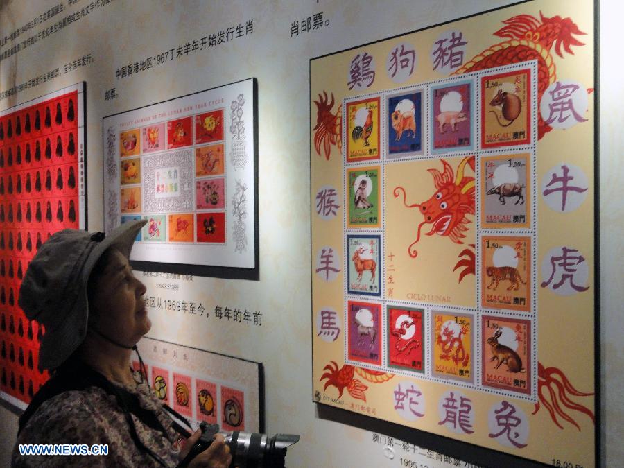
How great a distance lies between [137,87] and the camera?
241 cm

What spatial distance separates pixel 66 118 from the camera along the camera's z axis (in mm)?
2883

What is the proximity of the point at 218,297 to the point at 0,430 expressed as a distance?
2.52 m

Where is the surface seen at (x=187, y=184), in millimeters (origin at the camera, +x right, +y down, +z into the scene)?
(-502, -199, 2131)

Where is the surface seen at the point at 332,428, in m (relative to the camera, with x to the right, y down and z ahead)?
(0.06, 0.61, 1.65)

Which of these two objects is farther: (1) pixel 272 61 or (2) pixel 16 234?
(2) pixel 16 234

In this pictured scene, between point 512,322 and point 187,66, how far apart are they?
1612 mm

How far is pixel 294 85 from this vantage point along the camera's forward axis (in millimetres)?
1736

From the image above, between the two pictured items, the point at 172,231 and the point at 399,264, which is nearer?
the point at 399,264

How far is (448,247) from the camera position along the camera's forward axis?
1.34 meters

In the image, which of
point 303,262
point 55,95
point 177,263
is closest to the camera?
point 303,262

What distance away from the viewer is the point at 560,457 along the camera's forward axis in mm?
1155

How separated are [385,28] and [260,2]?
1.92 ft

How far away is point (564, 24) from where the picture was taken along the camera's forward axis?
1.14 meters

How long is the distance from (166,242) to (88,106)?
3.34 ft

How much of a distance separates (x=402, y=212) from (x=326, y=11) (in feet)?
2.24

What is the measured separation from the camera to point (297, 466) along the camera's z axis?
175 centimetres

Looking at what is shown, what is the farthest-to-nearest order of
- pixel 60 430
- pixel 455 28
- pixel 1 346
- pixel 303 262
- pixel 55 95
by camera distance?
pixel 1 346
pixel 55 95
pixel 303 262
pixel 455 28
pixel 60 430

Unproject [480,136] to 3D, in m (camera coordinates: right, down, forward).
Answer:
(0.41, -0.24, 1.27)

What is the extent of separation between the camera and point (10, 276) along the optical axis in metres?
3.40

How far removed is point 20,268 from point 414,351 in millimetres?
2801

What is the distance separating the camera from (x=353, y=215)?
1547 mm

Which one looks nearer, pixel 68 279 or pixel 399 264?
pixel 68 279
